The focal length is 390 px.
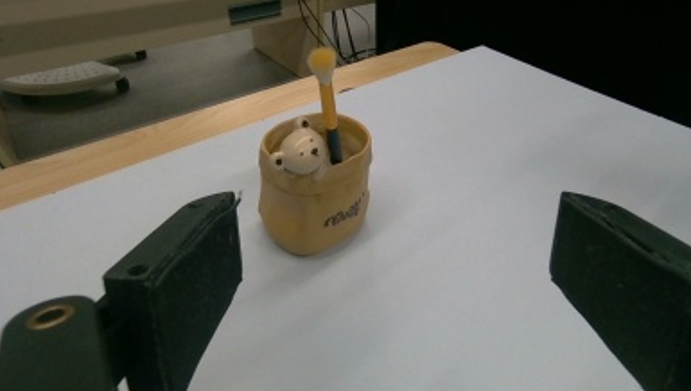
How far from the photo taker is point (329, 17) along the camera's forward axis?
1712 mm

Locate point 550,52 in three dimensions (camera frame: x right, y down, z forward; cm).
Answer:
(58.2, -40.6, 108.0)

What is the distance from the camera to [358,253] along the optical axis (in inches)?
11.56

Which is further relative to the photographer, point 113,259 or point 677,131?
point 677,131

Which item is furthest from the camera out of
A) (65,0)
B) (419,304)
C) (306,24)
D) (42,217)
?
(306,24)

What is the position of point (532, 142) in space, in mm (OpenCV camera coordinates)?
(202, -57, 414)

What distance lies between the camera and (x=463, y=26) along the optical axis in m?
1.283

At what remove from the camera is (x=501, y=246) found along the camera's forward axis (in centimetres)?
30.2

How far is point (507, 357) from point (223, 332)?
6.90 inches

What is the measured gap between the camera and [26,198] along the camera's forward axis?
35.6 centimetres

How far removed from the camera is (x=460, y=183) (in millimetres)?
358

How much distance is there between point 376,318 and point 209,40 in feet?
7.359

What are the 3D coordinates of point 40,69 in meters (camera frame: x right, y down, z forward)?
(-0.878, -0.365, 1.132)

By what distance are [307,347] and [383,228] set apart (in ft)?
0.371

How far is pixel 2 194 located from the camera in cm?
35.7

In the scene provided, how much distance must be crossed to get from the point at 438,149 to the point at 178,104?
148.9 centimetres

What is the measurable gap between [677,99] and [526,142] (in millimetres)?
774

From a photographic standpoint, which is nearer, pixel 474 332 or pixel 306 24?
pixel 474 332

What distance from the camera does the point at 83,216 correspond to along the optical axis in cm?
31.4

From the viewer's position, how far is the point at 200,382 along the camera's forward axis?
0.221 meters

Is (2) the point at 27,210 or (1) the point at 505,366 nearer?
(1) the point at 505,366

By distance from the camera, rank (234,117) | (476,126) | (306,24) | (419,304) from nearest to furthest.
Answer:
(419,304), (476,126), (234,117), (306,24)

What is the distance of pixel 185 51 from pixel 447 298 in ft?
7.031
